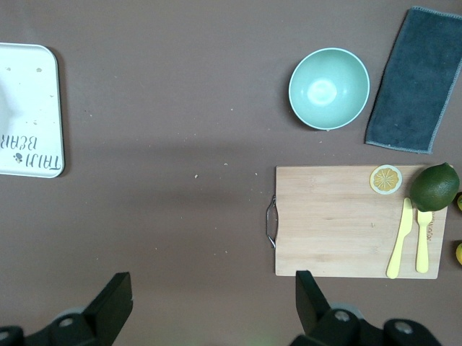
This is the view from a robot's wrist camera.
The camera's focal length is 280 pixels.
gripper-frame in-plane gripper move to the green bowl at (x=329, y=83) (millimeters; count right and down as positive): [189, -183]
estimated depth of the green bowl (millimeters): 502
